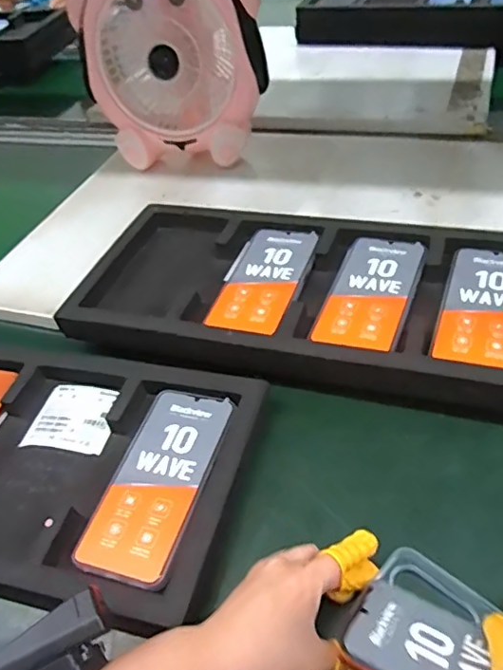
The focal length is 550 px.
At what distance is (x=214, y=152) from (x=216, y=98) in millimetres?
113

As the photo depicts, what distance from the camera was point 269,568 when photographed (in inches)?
13.64

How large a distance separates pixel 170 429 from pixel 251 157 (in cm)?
50.8

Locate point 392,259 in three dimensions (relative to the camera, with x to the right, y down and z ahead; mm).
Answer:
(148, -78, 580)

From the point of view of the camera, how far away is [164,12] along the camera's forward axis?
2.529ft

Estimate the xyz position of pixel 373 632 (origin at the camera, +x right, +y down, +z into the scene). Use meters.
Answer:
(0.075, 0.183, 0.323)

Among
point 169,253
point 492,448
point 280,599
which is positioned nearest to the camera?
point 280,599

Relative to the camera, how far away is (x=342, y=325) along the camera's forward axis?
52.0 centimetres

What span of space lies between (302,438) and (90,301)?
0.920 feet

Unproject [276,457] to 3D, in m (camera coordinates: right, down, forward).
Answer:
(0.022, 0.106, 0.467)

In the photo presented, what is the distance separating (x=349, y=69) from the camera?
1.15 meters

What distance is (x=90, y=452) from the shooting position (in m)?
0.50

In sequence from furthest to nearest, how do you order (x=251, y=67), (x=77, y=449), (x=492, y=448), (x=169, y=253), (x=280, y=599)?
(x=251, y=67), (x=169, y=253), (x=77, y=449), (x=492, y=448), (x=280, y=599)

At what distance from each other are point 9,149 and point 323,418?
96.9cm

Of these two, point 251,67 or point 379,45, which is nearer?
point 251,67

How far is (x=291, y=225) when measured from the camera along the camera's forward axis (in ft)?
2.14

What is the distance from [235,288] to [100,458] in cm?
22.0

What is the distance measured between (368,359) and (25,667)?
1.093 feet

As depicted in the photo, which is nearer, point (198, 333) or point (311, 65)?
point (198, 333)

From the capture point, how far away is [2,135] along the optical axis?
1.14 m

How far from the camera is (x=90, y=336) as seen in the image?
1.892ft

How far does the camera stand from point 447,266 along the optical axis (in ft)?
1.84

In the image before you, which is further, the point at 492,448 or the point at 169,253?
the point at 169,253
